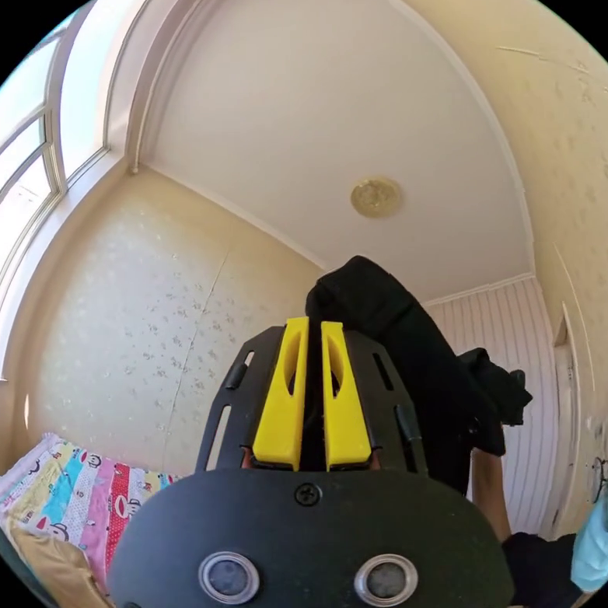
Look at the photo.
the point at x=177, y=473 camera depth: 120.6 cm.
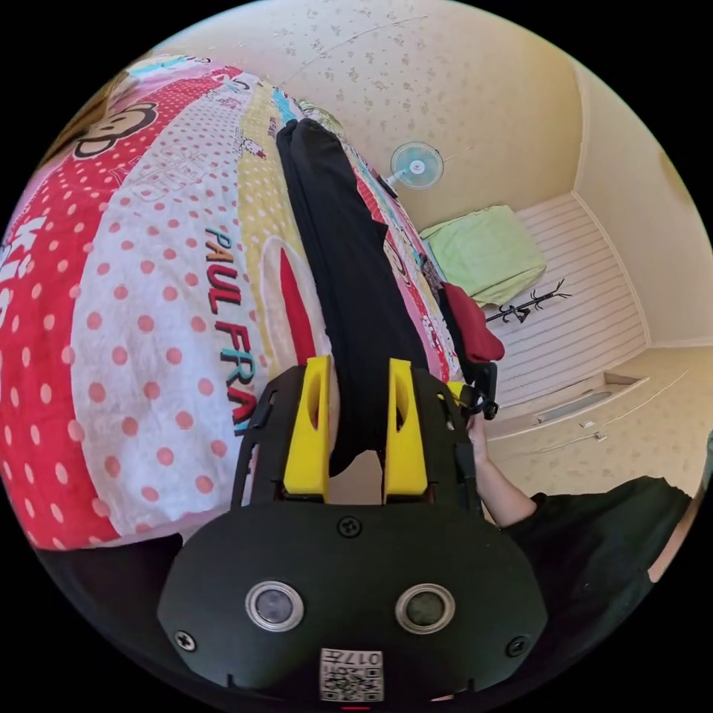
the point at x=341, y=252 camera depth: 24.3 cm.
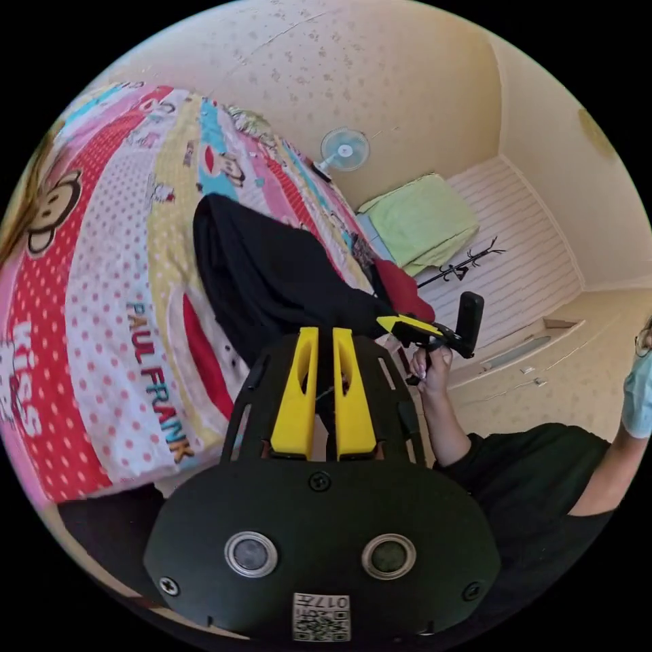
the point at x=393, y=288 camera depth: 78.6 cm.
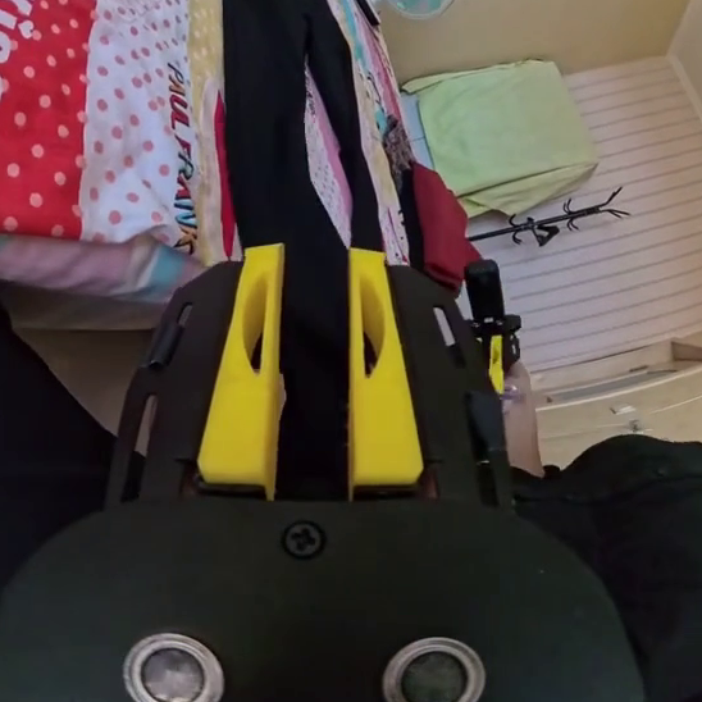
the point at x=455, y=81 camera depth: 180.1 cm.
